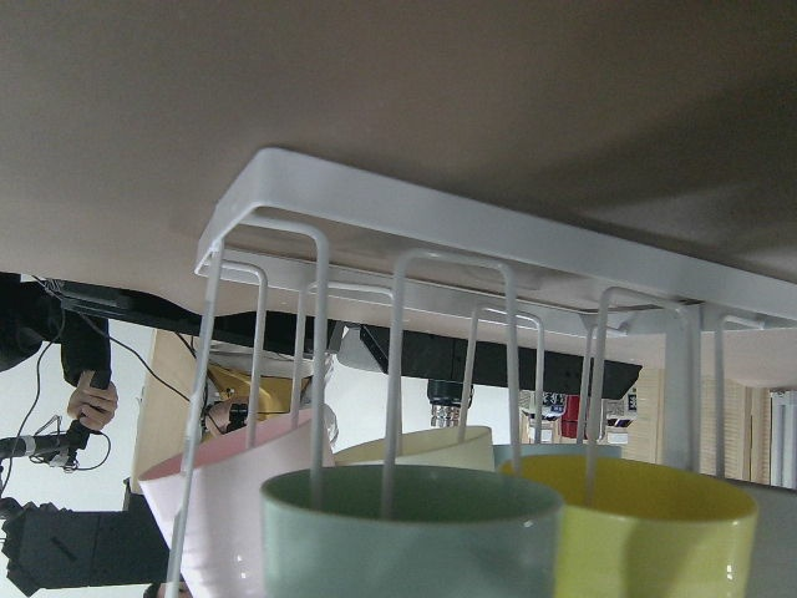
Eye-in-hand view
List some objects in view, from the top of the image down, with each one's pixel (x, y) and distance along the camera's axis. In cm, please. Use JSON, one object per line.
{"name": "white dish rack", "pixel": [290, 222], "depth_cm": 16.3}
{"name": "yellow cup", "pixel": [648, 531], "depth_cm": 14.7}
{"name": "green cup", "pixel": [451, 532], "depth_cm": 12.0}
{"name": "pink cup", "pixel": [222, 556], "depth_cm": 20.3}

